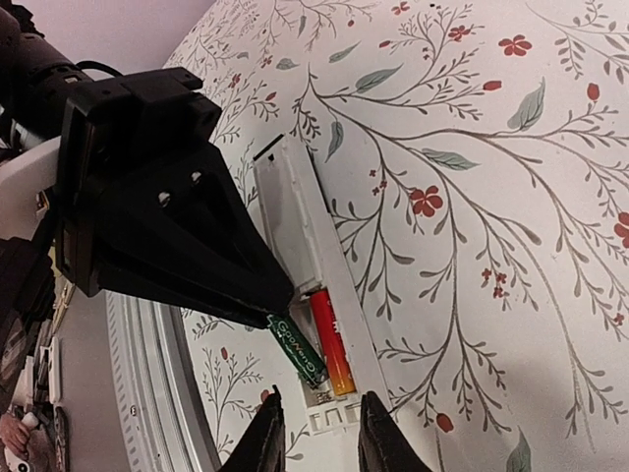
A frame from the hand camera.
the green battery at (300, 351) measured length (cm): 3.2
the red battery at (321, 309) range from camera (cm): 13.2
